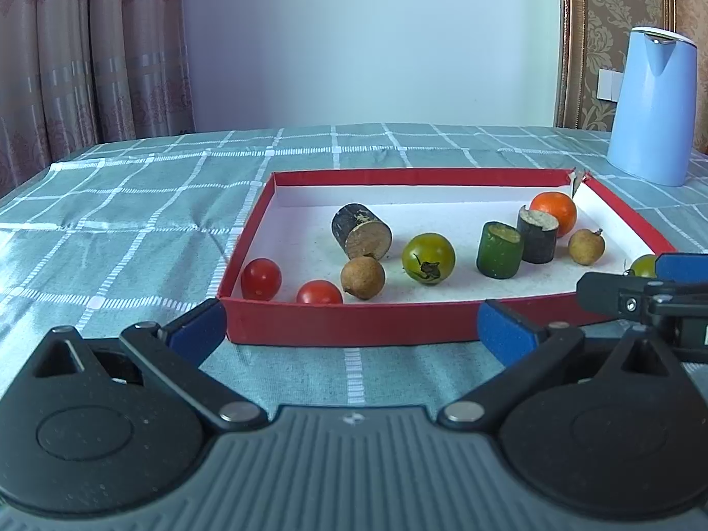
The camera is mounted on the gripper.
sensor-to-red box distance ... 12.4 in
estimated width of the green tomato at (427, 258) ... 1.3 in
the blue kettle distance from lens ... 16.5 in
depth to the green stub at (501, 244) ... 9.5 in
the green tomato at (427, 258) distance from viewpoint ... 9.2 in
